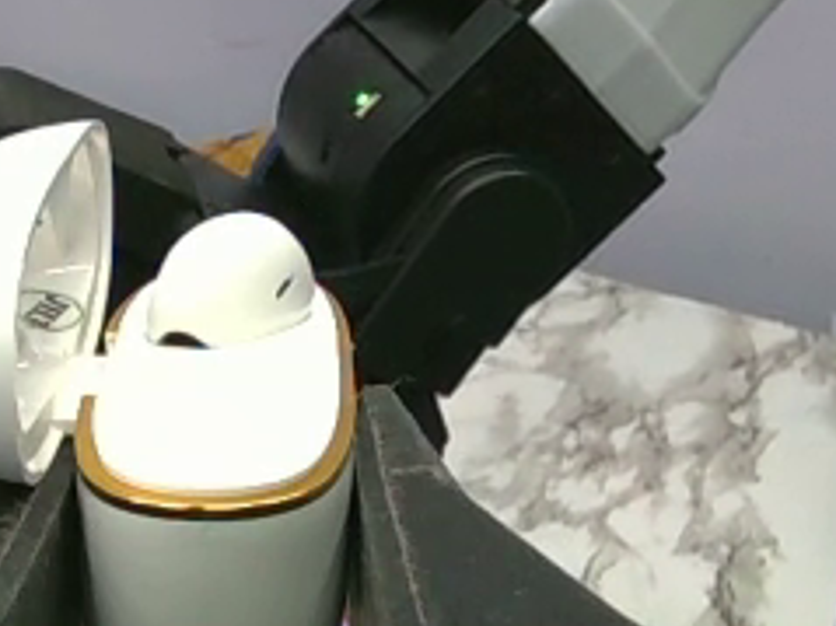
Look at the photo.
From the camera, how far is the earbud located at x=236, y=281?
(A) 8.5cm (B) 12.8cm
Answer: B
From the camera, how far is the white charging case?
(A) 39.9cm (B) 10.5cm (C) 5.4cm (D) 20.5cm
Answer: B
Now find how far the white charging case located at x=215, y=449 is from the earbud located at x=236, y=281.
(A) 1.5cm (B) 7.3cm (C) 2.6cm (D) 4.3cm
Answer: C
Ignore everything else; how wide is the earbud located at x=236, y=281 (centimeters)?
Answer: 1.5cm
